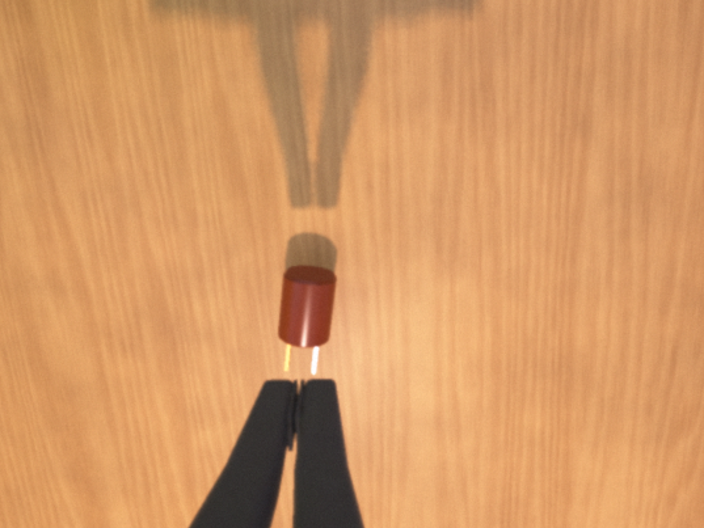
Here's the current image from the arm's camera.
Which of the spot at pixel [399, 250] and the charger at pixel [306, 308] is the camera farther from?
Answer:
spot at pixel [399, 250]
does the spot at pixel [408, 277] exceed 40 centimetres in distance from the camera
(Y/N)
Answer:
N
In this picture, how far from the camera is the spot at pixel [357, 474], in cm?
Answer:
19.8
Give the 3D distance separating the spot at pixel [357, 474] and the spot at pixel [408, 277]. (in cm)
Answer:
11.5
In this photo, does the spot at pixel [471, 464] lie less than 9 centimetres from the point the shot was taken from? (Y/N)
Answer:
N
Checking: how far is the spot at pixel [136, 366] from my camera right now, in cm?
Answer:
17.6
